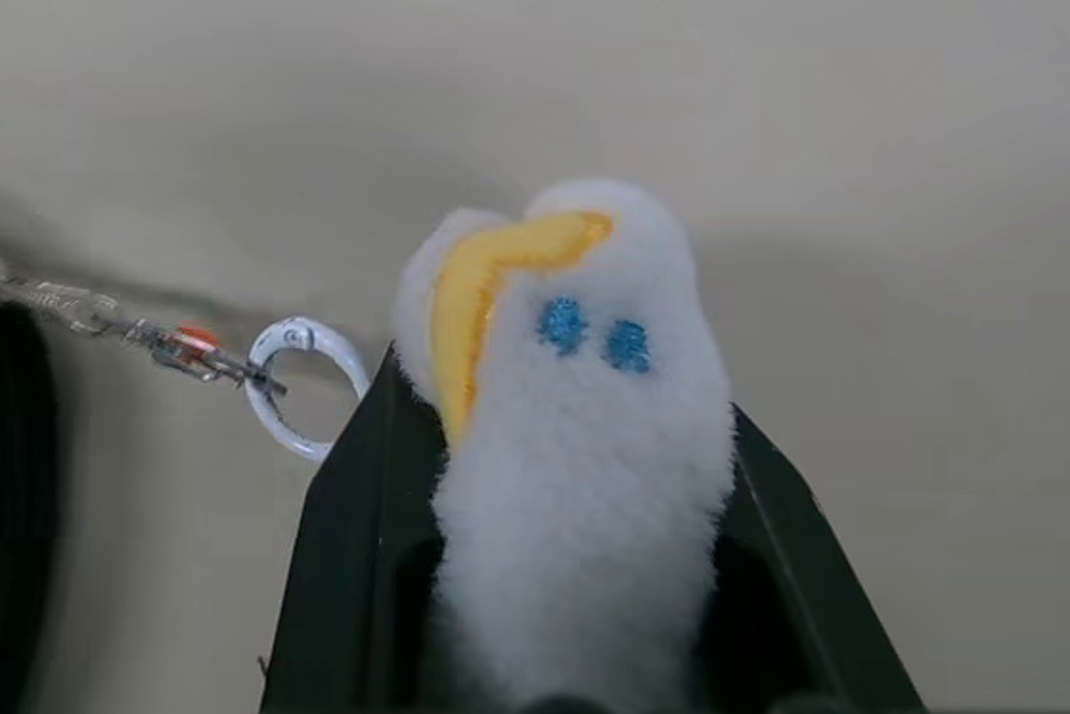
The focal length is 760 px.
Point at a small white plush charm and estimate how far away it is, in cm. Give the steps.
Pixel: (557, 343)
Edge pixels: (444, 469), (732, 430)
Apparent size = √((732 - 444)² + (469 - 430)²) = 291 px
Real size ≈ 2.6 cm
Depth = focal length × real size / apparent size = 760 × 2.6 / 291 = 6.8 cm
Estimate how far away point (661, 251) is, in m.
0.072
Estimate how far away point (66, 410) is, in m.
0.129
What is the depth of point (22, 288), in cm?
13.2
